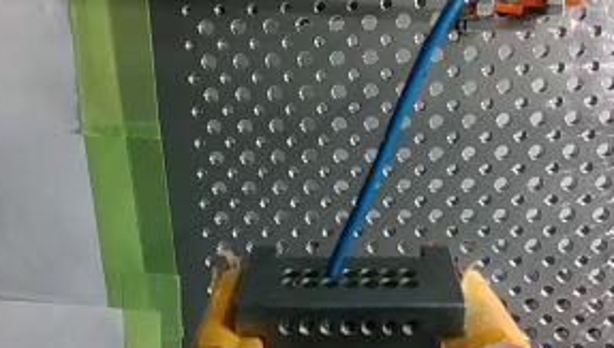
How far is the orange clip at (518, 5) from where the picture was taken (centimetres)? Estimated at 22.7 centimetres.
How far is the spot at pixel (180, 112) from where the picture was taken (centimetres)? Estimated at 41.4 centimetres.
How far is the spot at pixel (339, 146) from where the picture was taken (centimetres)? Estimated at 40.4 centimetres.
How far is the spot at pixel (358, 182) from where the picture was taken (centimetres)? Estimated at 40.7 centimetres.
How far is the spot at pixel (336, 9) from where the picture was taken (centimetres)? Estimated at 38.8 centimetres.
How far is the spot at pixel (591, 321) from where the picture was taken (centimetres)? Estimated at 40.5 centimetres.
